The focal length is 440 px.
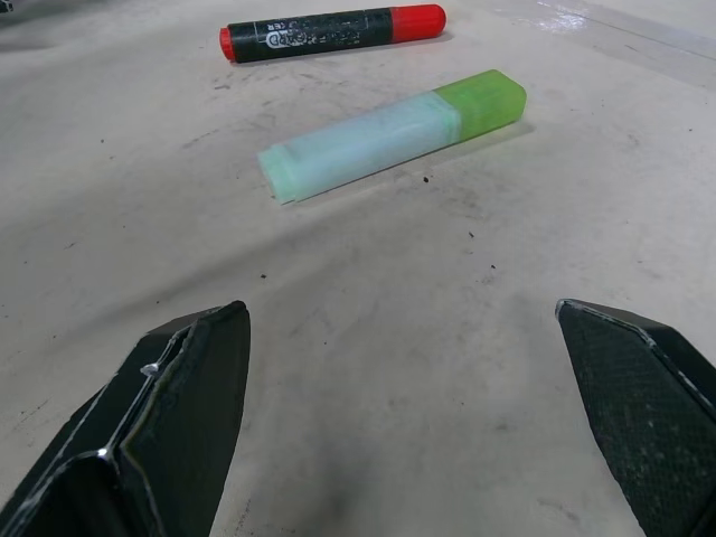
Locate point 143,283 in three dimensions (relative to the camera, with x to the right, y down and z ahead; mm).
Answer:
(-66, 5, 137)

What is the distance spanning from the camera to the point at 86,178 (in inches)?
6.91

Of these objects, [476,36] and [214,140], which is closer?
[214,140]

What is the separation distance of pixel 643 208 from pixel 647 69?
4.17 inches

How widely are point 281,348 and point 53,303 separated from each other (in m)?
0.07

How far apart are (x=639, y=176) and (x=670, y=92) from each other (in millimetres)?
70

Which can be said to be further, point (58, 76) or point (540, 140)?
point (58, 76)

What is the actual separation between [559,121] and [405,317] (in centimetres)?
12.4

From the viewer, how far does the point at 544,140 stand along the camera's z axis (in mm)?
180

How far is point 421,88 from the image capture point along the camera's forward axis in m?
0.21

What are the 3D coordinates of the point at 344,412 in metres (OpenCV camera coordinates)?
(-0.002, 0.035, 0.108)

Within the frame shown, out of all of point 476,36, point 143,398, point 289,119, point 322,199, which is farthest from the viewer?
point 476,36

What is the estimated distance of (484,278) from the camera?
134mm

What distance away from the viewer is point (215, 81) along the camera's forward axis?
0.738 ft

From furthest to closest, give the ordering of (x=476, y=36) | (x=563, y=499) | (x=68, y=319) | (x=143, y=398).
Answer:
(x=476, y=36) > (x=68, y=319) > (x=563, y=499) > (x=143, y=398)

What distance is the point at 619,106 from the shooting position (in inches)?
7.59

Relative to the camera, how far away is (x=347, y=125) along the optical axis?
16.8cm

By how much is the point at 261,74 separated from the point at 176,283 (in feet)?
0.46

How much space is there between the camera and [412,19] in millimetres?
237

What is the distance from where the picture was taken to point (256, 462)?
0.329 ft

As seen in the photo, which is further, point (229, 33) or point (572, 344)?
point (229, 33)

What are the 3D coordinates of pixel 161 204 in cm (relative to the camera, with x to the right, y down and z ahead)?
(-7.1, -2.4, 16.2)

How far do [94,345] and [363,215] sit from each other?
0.09m
